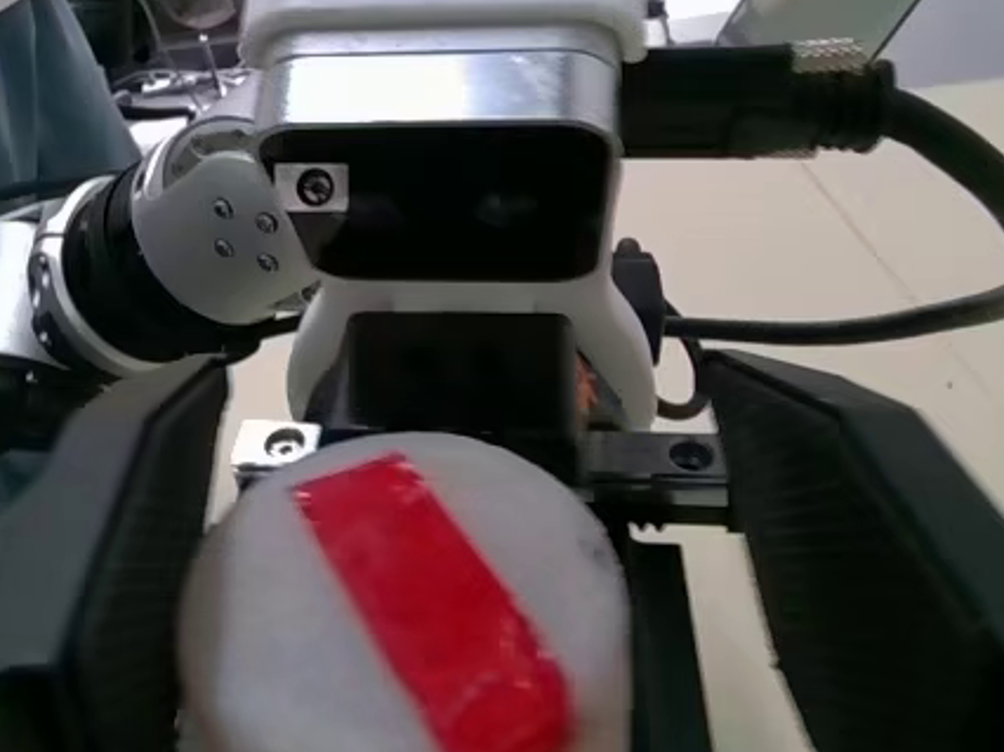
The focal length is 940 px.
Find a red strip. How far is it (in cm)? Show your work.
Pixel: (451, 630)
Edge pixels: (398, 679), (526, 619)
Size in pixels = sqrt((526 - 398)^2 + (679 - 619)^2) = 141 px
Real size ≈ 1.1 cm
Distance = focal length * real size / size in pixels = 940 * 1.1 / 141 = 7.3 cm
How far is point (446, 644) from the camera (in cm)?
7.4
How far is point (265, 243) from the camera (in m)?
0.253
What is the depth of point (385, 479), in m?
0.084
